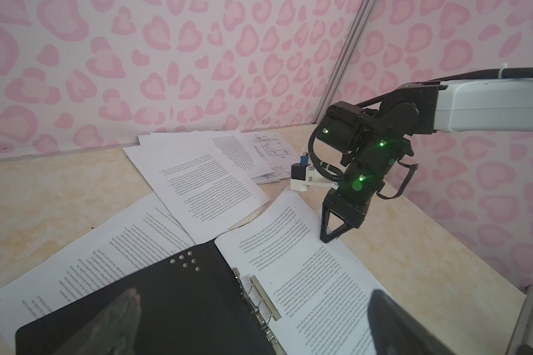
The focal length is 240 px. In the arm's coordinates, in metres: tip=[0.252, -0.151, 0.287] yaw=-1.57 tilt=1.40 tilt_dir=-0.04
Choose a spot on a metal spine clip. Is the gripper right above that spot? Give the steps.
Metal spine clip: pixel (256, 286)
Spot straight below the gripper: below the picture
Offset right in the picture ≈ 0.073 m
Offset up in the picture ≈ 0.149 m
Picture right, in the arm's axes = (cos(yaw), sin(yaw)) = (cos(-1.57), sin(-1.57)) = (0.001, -1.000)
Picture up, in the arm's axes = (-sin(yaw), cos(yaw)) = (1.000, 0.001)
Move = offset right × picture right + offset up × picture up = 0.073 × (0.001, -1.000) + 0.149 × (1.000, 0.001) = (0.149, -0.073) m
Target = tip + move = (0.252, -0.151) + (0.149, -0.073) = (0.401, -0.224) m
Length of the move = √(0.149² + (-0.073)²) = 0.166 m
Lined up (within 0.02 m)? 0.166 ≥ 0.02, so no
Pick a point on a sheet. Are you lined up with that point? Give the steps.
Sheet: pixel (141, 236)
Spot straight below the gripper: below the picture
Offset right in the picture ≈ -0.124 m
Offset up in the picture ≈ 0.221 m
Picture right, in the arm's axes = (cos(yaw), sin(yaw)) = (cos(-1.57), sin(-1.57)) = (0.001, -1.000)
Picture up, in the arm's axes = (-sin(yaw), cos(yaw)) = (1.000, 0.001)
Move = offset right × picture right + offset up × picture up = -0.124 × (0.001, -1.000) + 0.221 × (1.000, 0.001) = (0.221, 0.124) m
Target = tip + move = (0.252, -0.151) + (0.221, 0.124) = (0.473, -0.027) m
Length of the move = √(0.221² + 0.124²) = 0.253 m
Lined up (within 0.02 m)? 0.253 ≥ 0.02, so no
